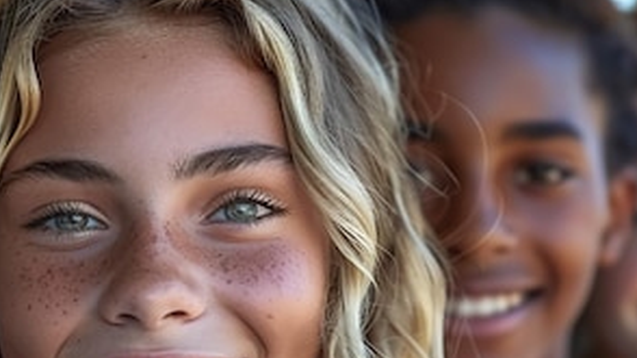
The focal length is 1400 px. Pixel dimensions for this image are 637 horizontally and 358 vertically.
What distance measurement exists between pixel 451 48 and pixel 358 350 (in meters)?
0.60

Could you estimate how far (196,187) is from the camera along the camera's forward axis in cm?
160

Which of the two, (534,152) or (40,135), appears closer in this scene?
(40,135)

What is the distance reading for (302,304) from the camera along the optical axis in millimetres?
1629

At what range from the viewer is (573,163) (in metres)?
2.14

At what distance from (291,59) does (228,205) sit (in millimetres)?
197

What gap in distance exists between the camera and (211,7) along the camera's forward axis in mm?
1721

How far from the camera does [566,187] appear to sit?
2136 mm

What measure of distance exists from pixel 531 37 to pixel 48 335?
0.97 m

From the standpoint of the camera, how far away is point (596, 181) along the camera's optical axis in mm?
2179

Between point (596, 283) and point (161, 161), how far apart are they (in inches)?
50.8

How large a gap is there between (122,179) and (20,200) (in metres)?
0.14

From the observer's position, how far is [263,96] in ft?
5.52

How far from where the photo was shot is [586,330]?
2.73 m

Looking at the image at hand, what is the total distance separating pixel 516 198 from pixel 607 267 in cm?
56

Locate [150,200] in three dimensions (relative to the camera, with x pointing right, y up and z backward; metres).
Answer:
(-0.19, -0.02, -1.57)

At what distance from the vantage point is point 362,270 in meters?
1.71

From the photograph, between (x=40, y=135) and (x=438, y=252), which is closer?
(x=40, y=135)

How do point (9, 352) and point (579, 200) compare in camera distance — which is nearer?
point (9, 352)

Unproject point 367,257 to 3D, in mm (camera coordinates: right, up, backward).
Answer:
(59, -96, -1724)

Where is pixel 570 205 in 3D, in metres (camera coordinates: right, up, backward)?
(0.38, -0.04, -2.14)
